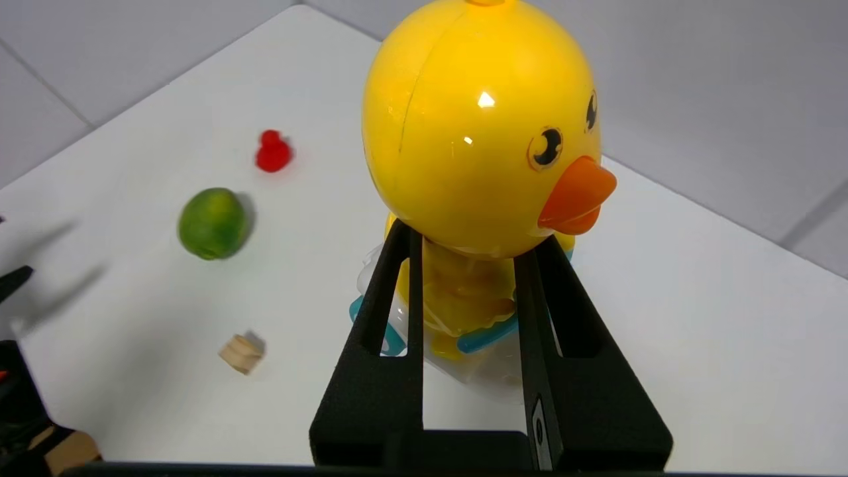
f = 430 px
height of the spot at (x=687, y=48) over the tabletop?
17.2 centimeters
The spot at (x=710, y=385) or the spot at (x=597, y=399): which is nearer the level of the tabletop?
The spot at (x=710, y=385)
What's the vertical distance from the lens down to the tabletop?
40.0 centimeters
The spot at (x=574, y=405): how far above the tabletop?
32.4 centimeters
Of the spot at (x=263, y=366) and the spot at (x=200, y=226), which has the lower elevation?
The spot at (x=263, y=366)
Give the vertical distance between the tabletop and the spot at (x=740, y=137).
11.1 centimeters
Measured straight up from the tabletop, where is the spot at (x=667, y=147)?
6.3 centimeters
